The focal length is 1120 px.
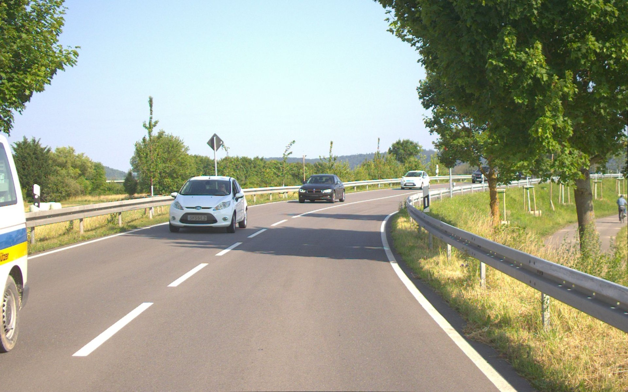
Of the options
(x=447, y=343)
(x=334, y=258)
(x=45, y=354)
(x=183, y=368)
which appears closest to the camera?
(x=183, y=368)

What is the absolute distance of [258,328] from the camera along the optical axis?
1128 centimetres

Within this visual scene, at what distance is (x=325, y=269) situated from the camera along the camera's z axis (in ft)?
60.6

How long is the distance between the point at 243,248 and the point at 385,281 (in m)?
7.19

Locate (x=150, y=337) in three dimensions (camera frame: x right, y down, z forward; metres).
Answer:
(-1.51, 1.36, 10.49)

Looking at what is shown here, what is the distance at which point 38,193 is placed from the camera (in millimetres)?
10647

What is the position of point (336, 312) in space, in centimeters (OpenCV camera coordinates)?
(28, 135, 1272)

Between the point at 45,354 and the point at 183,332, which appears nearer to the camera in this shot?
the point at 45,354

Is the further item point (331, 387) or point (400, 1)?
point (400, 1)

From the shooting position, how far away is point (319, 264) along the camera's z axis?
1921 cm

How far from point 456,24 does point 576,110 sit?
8.72 ft

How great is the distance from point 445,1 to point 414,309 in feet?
30.9

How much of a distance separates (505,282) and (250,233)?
14203 millimetres

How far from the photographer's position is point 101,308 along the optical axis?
1272 centimetres

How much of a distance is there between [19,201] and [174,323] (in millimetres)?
2309

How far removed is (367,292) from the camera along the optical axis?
14830 millimetres

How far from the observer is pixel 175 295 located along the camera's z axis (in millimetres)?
14215

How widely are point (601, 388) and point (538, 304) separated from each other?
5.17 meters

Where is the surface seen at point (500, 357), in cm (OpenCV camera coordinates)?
(162, 141, 963)

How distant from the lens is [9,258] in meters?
9.14

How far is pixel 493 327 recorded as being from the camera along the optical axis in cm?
1106

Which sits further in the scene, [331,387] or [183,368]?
[183,368]

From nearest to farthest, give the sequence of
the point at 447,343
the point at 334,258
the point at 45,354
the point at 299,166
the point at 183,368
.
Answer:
the point at 183,368
the point at 45,354
the point at 447,343
the point at 334,258
the point at 299,166
